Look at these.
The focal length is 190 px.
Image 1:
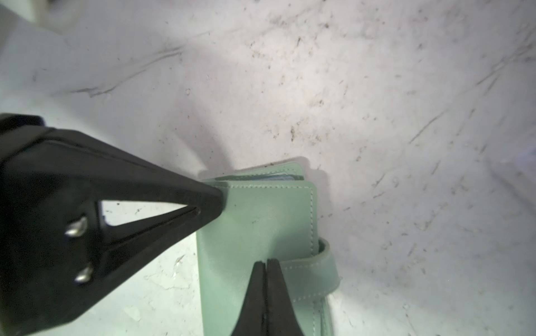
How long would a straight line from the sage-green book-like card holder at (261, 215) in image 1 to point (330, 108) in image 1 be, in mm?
Roughly 69 millimetres
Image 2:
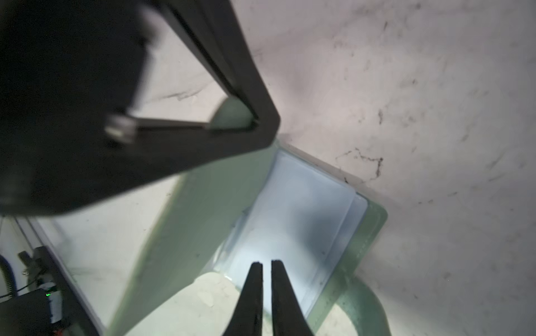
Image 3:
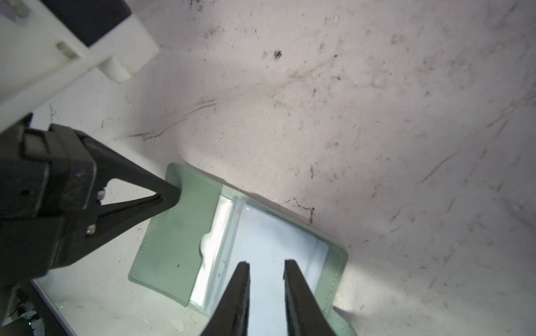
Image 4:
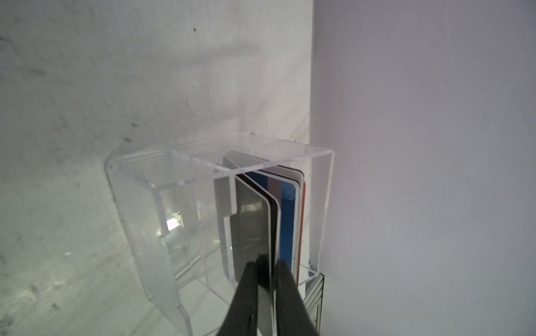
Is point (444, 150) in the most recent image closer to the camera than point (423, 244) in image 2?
Nope
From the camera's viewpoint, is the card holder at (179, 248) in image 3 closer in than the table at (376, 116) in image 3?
Nope
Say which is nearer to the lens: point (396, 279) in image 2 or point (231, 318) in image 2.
Point (231, 318) in image 2
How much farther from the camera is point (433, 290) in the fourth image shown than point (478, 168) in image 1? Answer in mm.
195 millimetres
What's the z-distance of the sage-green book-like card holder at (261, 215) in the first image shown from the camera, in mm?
Roughly 108 millimetres
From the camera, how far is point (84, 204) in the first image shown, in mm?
Roughly 72 millimetres
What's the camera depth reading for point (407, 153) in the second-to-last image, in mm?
Roughly 106 millimetres
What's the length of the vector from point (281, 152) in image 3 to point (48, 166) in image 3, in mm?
Roughly 121 millimetres
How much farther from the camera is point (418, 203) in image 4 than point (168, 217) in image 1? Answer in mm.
153 millimetres
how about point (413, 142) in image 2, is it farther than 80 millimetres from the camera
Yep
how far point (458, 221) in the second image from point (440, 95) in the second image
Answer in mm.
Roughly 60 millimetres
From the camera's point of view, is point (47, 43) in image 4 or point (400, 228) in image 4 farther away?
Point (400, 228) in image 4
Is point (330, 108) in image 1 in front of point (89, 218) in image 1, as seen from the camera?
Nope
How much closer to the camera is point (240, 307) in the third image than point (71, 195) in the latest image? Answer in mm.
26 millimetres
